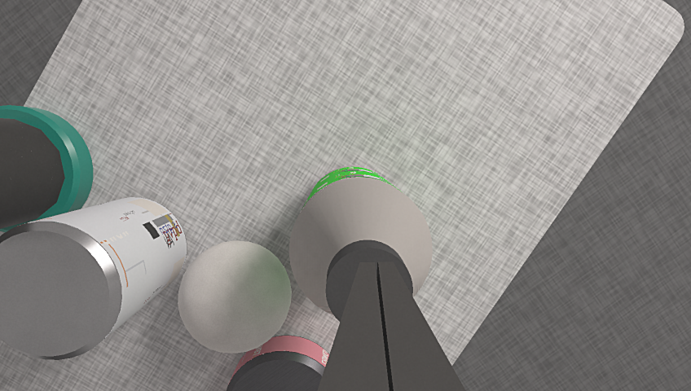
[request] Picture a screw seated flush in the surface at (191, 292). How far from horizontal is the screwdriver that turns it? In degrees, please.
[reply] 49 degrees
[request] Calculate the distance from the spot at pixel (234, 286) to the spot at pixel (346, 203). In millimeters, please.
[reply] 115 mm
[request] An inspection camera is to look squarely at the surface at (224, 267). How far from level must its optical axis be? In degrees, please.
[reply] 42 degrees
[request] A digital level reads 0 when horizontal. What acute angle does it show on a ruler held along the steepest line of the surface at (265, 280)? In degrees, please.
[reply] 52 degrees
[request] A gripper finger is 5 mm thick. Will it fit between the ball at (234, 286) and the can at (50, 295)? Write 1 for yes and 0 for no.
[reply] 1
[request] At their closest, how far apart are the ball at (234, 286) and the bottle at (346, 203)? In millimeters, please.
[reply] 25 mm
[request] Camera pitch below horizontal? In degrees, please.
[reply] 83 degrees
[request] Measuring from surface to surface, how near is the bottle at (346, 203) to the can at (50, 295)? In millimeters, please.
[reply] 91 mm
